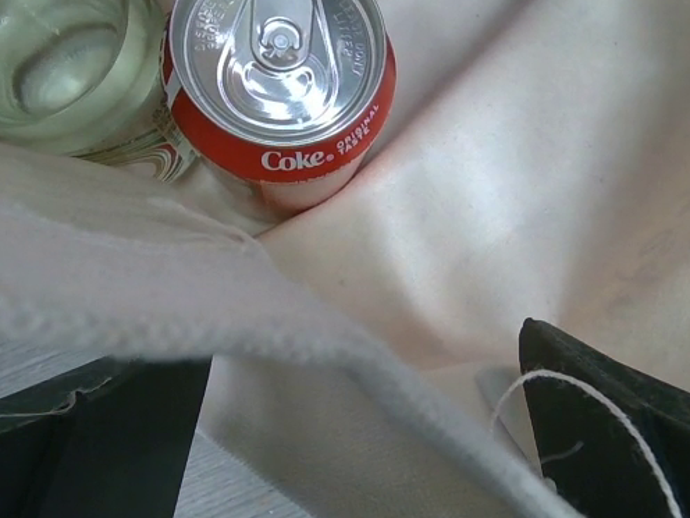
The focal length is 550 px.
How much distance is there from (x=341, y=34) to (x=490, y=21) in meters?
0.14

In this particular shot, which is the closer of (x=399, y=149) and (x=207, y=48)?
(x=207, y=48)

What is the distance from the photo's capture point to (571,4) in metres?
0.25

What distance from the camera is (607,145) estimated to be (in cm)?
24.8

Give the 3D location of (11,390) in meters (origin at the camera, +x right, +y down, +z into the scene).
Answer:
(-0.148, 0.059, 0.247)

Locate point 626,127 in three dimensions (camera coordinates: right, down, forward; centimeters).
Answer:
(13.3, -6.2, 24.9)

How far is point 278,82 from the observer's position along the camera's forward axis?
141mm

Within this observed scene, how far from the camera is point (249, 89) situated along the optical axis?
0.14 m

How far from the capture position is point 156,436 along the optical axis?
0.11 m

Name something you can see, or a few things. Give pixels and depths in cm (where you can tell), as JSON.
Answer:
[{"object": "Coke can", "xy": [278, 61], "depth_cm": 14.0}, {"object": "clear glass jar", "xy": [32, 41]}]

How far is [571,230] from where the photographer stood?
24.3 centimetres

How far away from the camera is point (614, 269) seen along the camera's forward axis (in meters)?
0.24

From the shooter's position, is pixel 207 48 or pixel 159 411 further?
pixel 207 48

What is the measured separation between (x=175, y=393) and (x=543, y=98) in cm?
20.3

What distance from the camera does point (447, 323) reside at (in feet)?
0.74

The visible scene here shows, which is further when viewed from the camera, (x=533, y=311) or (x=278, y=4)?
(x=533, y=311)

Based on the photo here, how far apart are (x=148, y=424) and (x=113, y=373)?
0.048 feet

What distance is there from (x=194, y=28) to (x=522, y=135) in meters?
0.16
